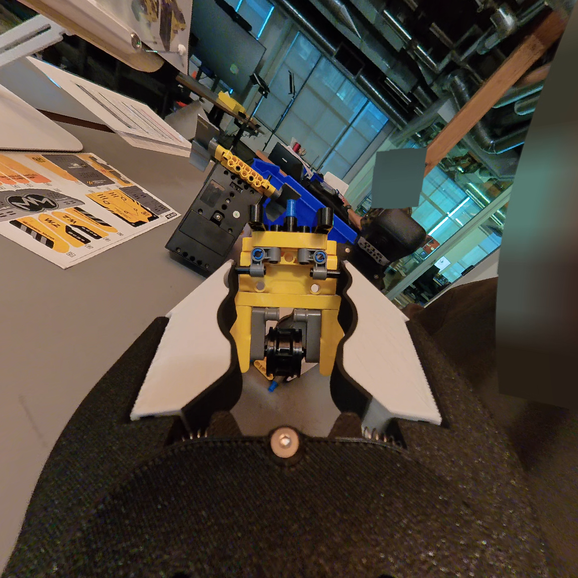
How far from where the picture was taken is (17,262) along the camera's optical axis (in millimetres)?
161

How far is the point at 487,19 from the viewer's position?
2.538 m

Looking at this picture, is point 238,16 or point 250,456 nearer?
point 250,456

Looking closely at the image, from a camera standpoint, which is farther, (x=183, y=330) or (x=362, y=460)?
(x=183, y=330)

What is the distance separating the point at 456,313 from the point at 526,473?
0.197 metres

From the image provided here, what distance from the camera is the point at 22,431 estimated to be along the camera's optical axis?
11.1cm

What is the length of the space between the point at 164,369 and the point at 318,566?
0.189 ft

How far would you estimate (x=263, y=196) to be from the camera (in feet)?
0.981

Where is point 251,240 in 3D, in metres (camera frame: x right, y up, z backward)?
(-0.021, 0.026, -0.134)

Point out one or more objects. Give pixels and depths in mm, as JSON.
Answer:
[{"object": "grey table", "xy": [93, 312], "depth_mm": 170}, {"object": "black wheel hub", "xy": [283, 350], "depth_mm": 130}, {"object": "booklet", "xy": [140, 125], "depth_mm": 503}, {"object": "yellow holed beam", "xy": [247, 172], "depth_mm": 256}, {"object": "yellow brick-built assembly", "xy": [286, 281], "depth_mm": 138}, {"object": "black battery box", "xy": [209, 225], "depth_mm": 255}]

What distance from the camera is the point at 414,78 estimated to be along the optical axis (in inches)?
153.73

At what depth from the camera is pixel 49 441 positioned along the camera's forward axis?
0.114 meters

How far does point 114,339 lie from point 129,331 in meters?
0.011

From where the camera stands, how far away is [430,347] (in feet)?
0.263

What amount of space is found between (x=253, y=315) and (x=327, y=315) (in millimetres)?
41

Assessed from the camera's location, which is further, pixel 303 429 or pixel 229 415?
pixel 303 429

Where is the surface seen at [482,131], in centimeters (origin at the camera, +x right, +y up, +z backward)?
(248.2, 202.3, -310.7)

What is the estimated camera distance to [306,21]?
4.353 meters
